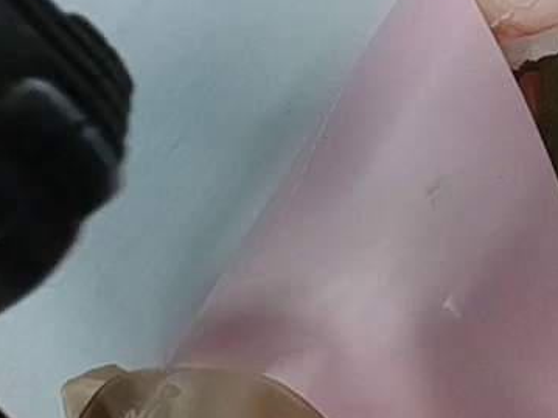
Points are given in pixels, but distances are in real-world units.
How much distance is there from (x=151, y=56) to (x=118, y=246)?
8.9cm

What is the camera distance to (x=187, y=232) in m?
0.21

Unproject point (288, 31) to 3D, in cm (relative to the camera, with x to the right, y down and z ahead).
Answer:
(0.4, -7.5, 22.0)

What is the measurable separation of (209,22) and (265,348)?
15.3 cm

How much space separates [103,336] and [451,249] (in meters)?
0.15

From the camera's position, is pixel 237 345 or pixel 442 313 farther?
pixel 237 345

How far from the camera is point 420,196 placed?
13.6cm

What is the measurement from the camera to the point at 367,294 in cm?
14.0

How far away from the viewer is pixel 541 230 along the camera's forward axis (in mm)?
121

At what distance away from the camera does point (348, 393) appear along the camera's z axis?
5.41 inches

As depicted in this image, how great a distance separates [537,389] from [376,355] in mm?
43

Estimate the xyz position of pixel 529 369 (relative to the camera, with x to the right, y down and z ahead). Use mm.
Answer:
(62, 39, 119)

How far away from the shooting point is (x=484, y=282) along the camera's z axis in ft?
0.41

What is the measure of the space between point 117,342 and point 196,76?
4.62 inches

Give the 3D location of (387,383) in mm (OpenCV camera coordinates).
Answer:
(29, 46, 134)

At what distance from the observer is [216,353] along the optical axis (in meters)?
0.16

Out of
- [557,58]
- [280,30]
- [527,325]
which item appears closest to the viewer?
[527,325]

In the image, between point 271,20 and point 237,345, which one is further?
point 271,20

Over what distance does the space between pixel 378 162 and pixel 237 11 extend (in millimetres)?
124

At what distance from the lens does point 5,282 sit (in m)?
0.04

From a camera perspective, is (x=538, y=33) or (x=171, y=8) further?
(x=171, y=8)

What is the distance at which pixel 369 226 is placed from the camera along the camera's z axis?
14.2 cm

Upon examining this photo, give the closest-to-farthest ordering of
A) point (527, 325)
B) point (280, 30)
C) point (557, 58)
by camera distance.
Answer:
point (527, 325), point (557, 58), point (280, 30)
